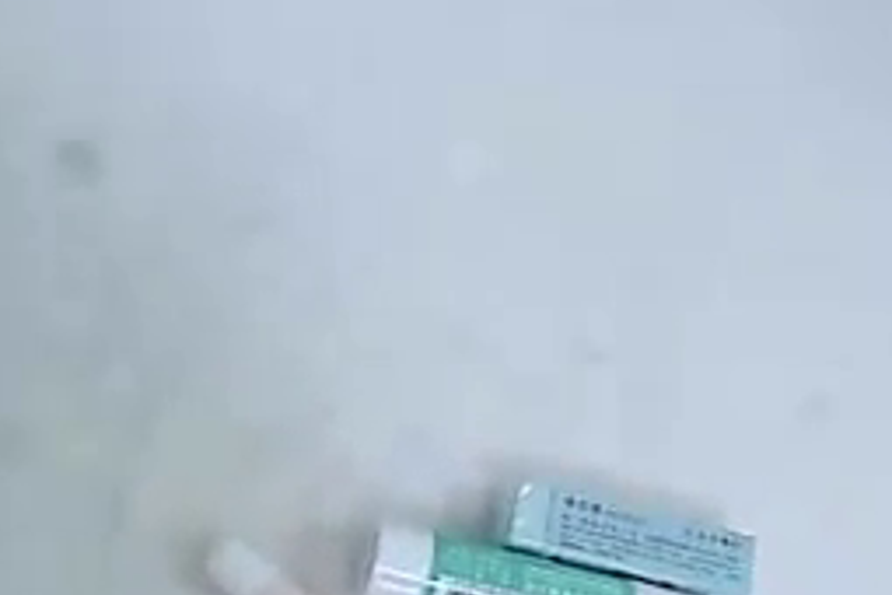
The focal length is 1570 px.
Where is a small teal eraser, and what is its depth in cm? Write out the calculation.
Position in the image: (557, 523)
Endpoints: (513, 507), (752, 576)
Size in the image = √((752 - 513)² + (576 - 507)²) = 249 px
Real size ≈ 5.8 cm
Depth = focal length × real size / size in the image = 1570 × 5.8 / 249 = 36.6 cm
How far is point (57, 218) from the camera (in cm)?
34.9
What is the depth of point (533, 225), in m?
0.37
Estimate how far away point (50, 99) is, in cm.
35.4
